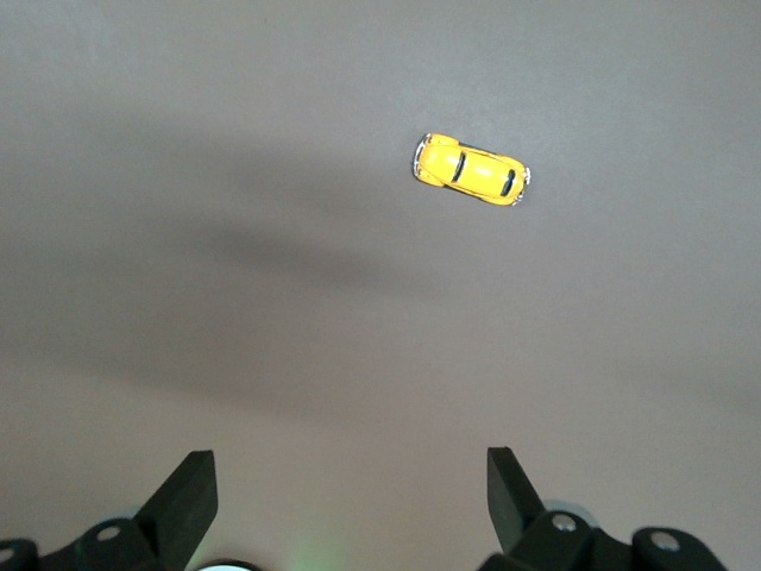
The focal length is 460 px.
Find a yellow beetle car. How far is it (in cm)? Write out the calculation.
Location: (492, 177)
Opposite edges: (415, 152), (525, 188)
Size in pixels = √((525 - 415)² + (188 - 152)²) = 116 px
Actual size ≈ 11.0 cm
Distance from the camera = focal length · actual size / size in pixels = 460 · 11.0 / 116 = 43.6 cm
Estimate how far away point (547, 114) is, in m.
0.436
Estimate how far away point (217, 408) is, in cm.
54.8
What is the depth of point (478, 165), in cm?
41.9
